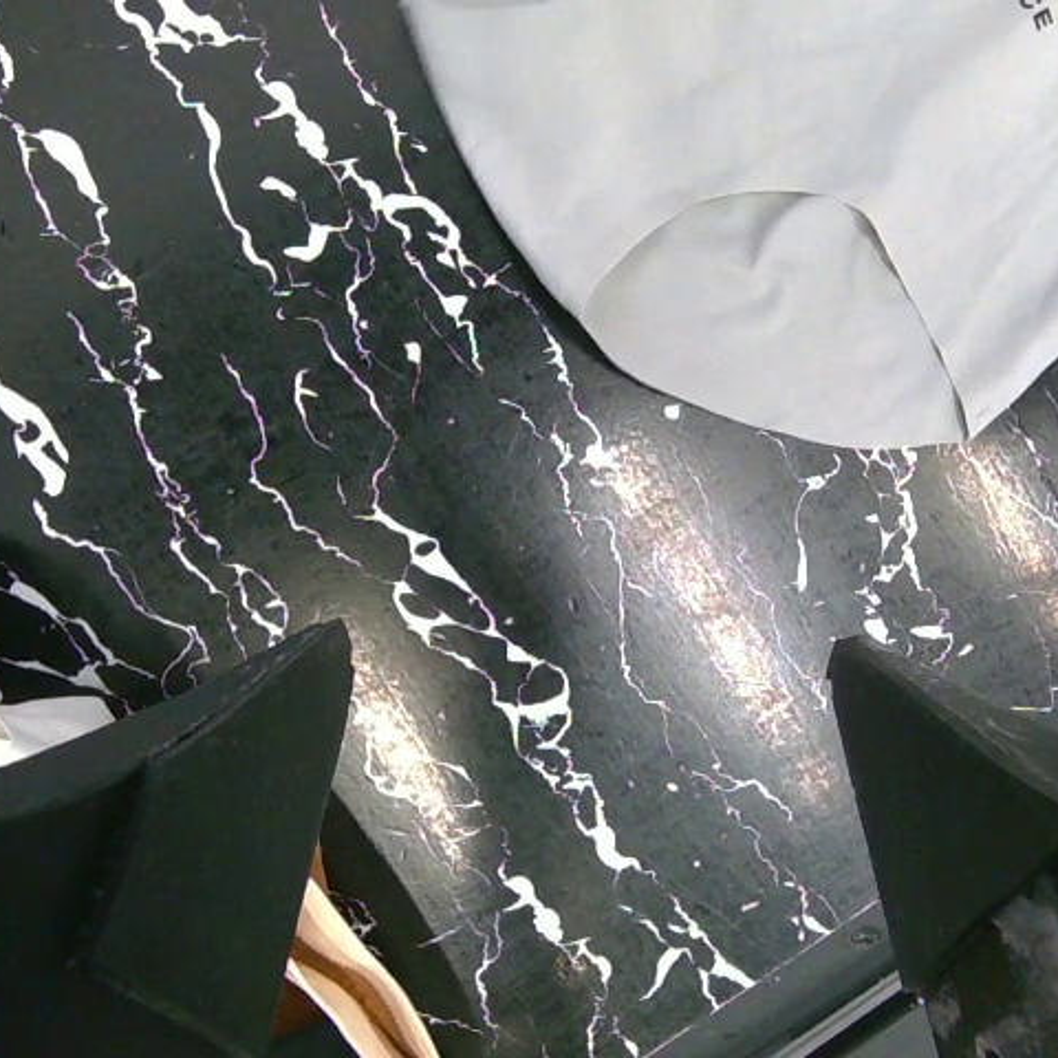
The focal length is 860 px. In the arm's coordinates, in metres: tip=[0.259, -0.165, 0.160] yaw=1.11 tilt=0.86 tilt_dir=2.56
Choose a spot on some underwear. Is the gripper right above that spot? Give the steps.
Underwear: pixel (832, 219)
Where the gripper would land: (538, 588)
Offset right in the image ≈ 0.101 m
Offset up in the image ≈ 0.131 m
Image right, in the arm's axes = (cos(yaw), sin(yaw)) = (cos(1.11), sin(1.11)) = (0.445, 0.896)
Image up, in the arm's axes = (-sin(yaw), cos(yaw)) = (-0.896, 0.445)
Move = offset right · image right + offset up · image up = 0.101 · (0.445, 0.896) + 0.131 · (-0.896, 0.445) = (-0.072, 0.149) m
Goal = tip + move = (0.259, -0.165) + (-0.072, 0.149) = (0.187, -0.016) m
Distance to move = √((-0.072)² + 0.149²) = 0.165 m
Lined up (within 0.02 m)? 0.165 ≥ 0.02, so no
